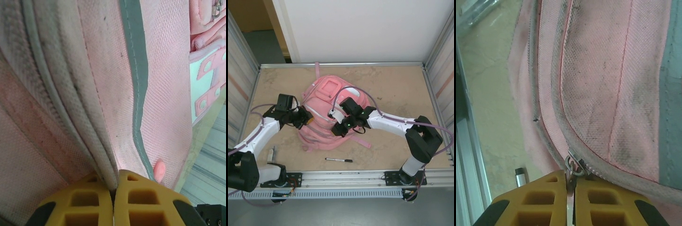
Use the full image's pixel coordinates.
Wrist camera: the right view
the surface at (502, 24) depth estimate	291 mm
the pen @ (521, 177) camera distance	218 mm
camera-to-surface at (601, 110) distance	86 mm
